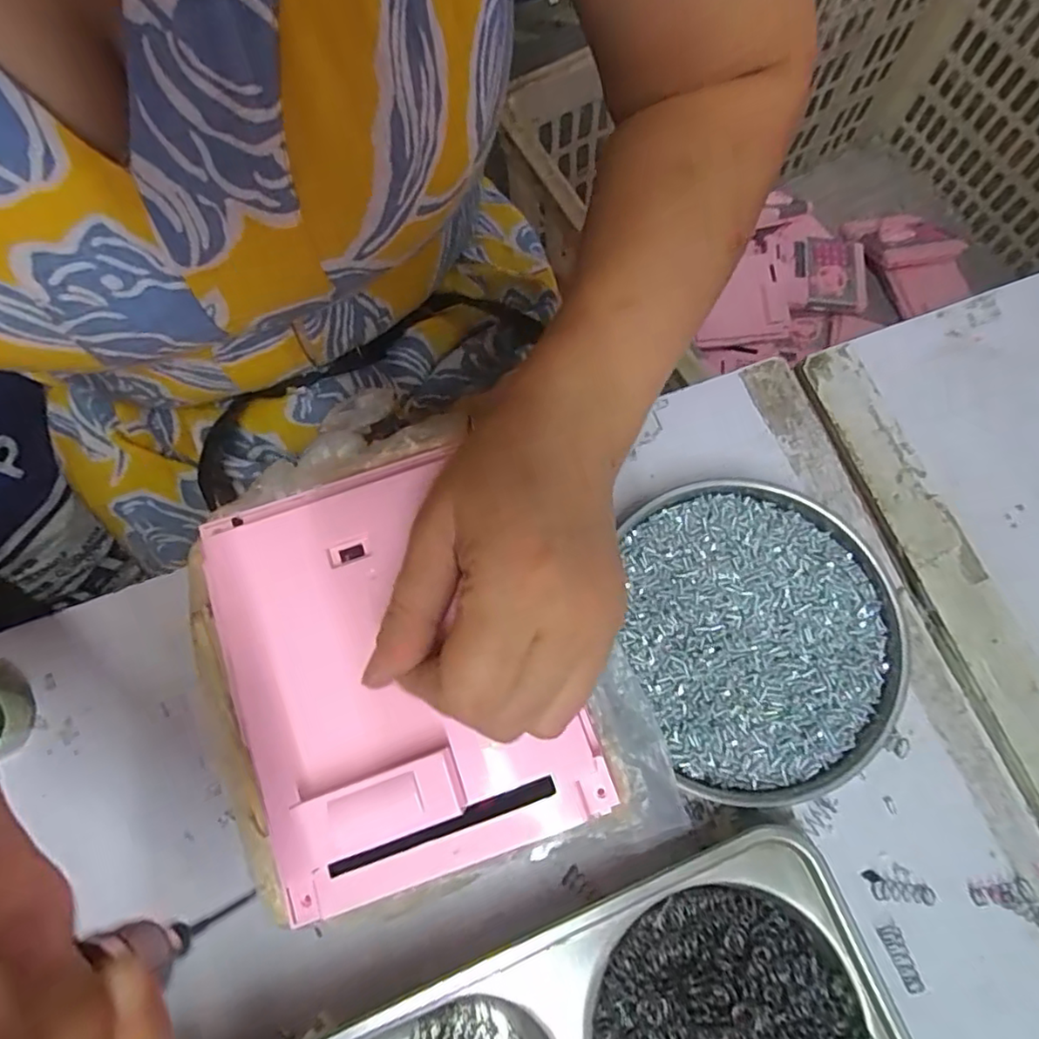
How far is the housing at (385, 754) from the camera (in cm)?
23.5
